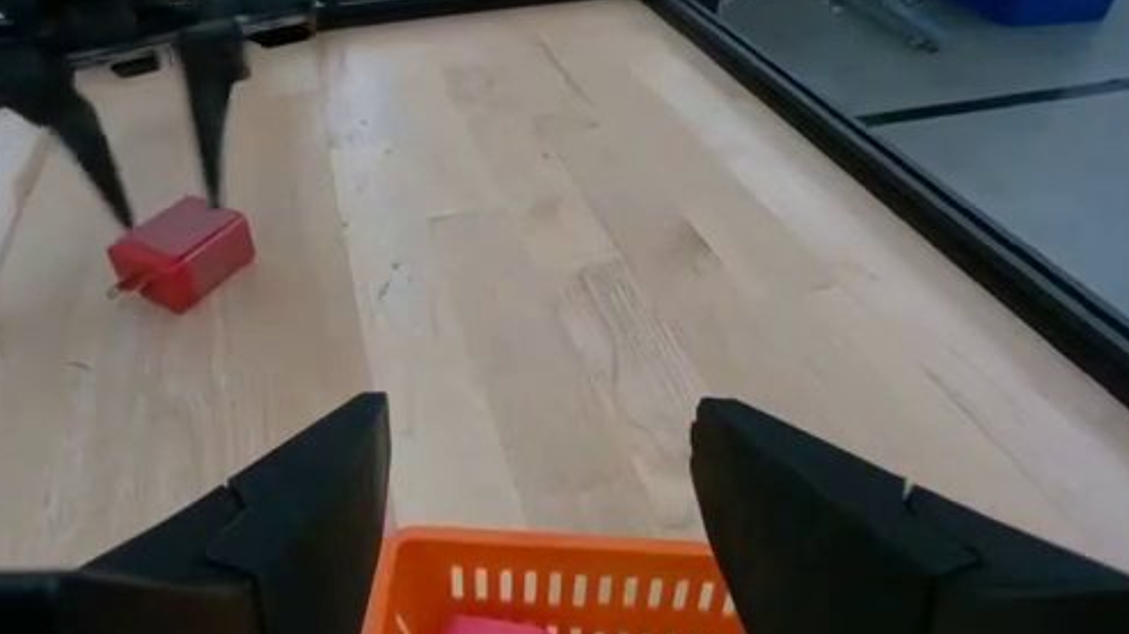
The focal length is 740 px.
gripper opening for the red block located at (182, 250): 65mm
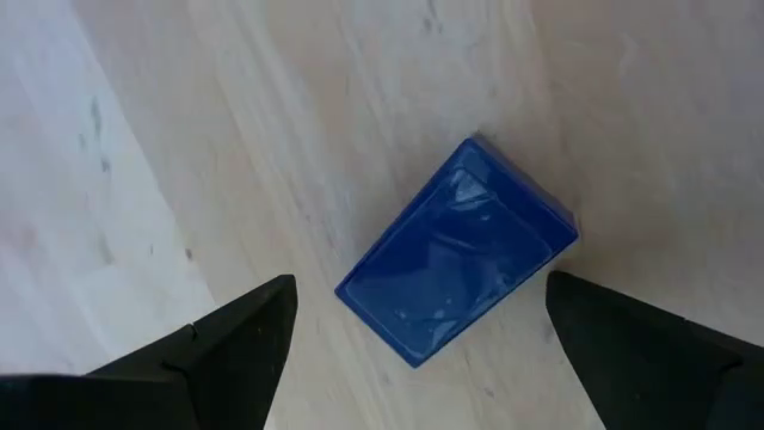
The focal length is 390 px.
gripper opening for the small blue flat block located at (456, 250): 31mm
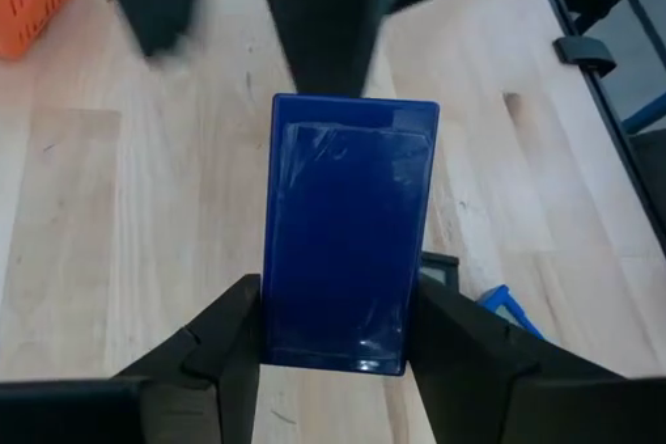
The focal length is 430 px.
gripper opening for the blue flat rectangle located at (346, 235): 32mm
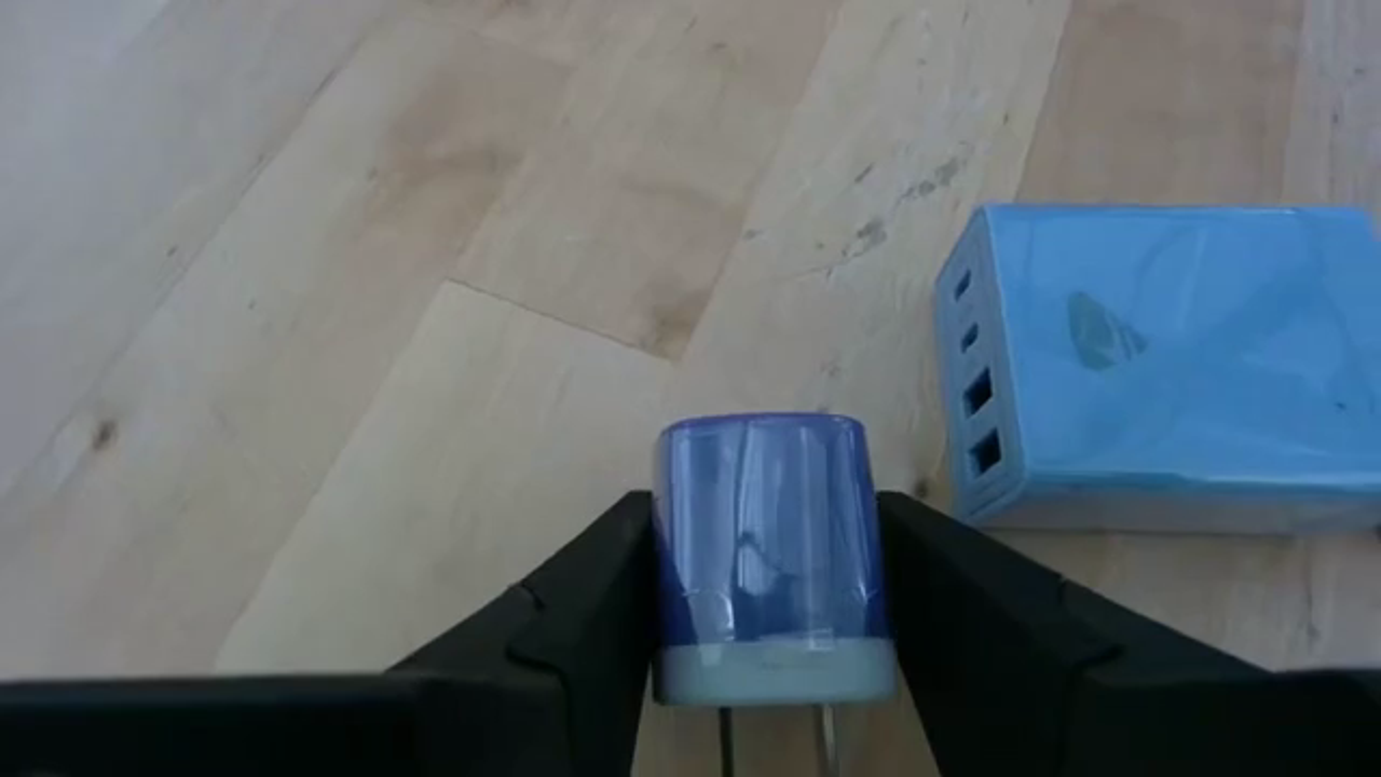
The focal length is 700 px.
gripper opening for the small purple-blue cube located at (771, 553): 26mm
